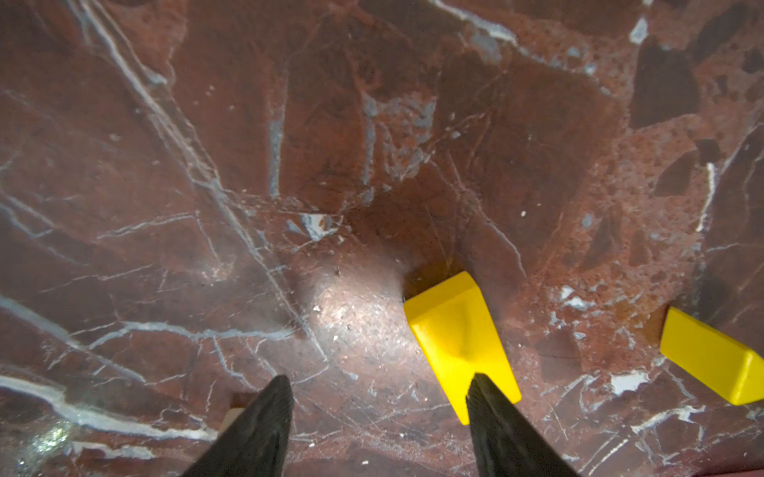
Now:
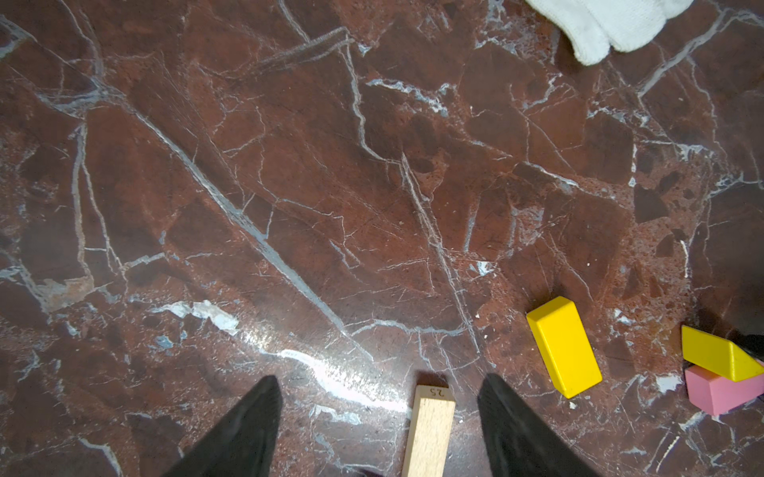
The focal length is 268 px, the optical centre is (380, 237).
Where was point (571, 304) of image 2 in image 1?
[474, 289]
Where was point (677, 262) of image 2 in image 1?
[689, 205]
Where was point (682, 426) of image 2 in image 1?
[635, 428]
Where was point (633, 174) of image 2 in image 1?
[645, 11]
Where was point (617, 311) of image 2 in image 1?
[567, 291]
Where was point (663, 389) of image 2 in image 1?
[618, 390]
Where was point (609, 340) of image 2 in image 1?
[546, 333]
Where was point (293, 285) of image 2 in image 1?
out of view
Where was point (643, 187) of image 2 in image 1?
[660, 45]
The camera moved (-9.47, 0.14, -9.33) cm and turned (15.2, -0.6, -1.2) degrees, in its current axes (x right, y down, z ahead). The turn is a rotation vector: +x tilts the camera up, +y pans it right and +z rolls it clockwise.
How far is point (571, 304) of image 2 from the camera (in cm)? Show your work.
Same point in image 1: (474, 289)
Lens distortion: small
Without the rotation = (474, 289) rotated by (-15.2, 0.6, 1.2) degrees = (484, 371)
Parallax in x = 484 − 571 = -87 px
Pixels from centre = 484 − 380 = 104 px
Depth = (focal length × move right − pixels from centre × move ahead) ÷ parallax = (268 × (-9.47) − 104 × (-9.33)) ÷ (-87) = (-2537.96 − (-970.32)) ÷ (-87) = -1567.64 ÷ (-87) = 18.0 cm
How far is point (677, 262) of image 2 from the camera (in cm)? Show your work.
Same point in image 1: (689, 205)
Lens distortion: small
Without the rotation = (689, 205) rotated by (-15.2, 0.6, 1.2) degrees = (698, 283)
Parallax in x = 698 − 677 = 21 px
Pixels from centre = 698 − 380 = 318 px
Depth = (focal length × move right − pixels from centre × move ahead) ÷ parallax = (268 × (-9.47) − 318 × (-9.33)) ÷ 21 = (-2537.96 − (-2966.94)) ÷ 21 = 428.98 ÷ 21 = 20.4 cm
